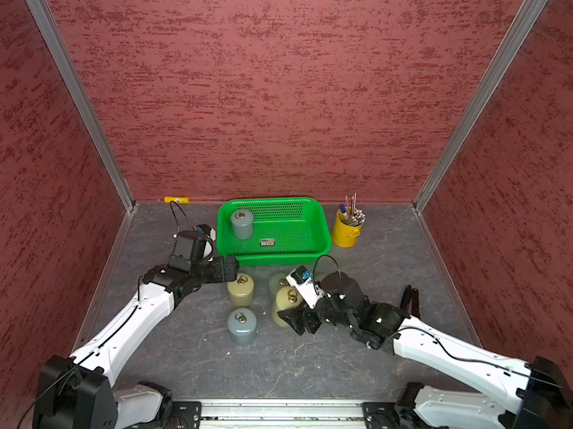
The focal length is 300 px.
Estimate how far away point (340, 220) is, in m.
1.03
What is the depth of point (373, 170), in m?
1.15
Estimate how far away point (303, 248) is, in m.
1.09
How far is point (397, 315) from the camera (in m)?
0.56
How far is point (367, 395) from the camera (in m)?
0.80
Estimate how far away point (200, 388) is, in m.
0.81
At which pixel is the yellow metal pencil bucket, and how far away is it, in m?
(345, 235), 1.048 m
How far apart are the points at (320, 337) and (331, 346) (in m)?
0.04
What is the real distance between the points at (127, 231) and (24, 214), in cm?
45.0
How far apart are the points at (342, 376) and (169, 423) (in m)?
0.46
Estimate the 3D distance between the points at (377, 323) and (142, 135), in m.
0.92
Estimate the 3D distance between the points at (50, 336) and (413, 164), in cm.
128.3
